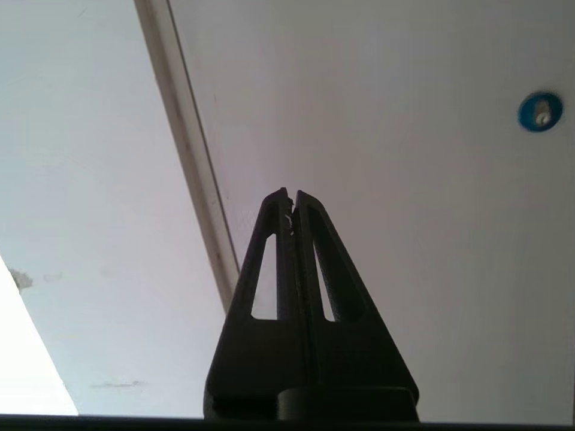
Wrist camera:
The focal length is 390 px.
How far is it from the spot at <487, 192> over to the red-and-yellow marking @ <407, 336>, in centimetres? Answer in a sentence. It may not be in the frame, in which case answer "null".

null

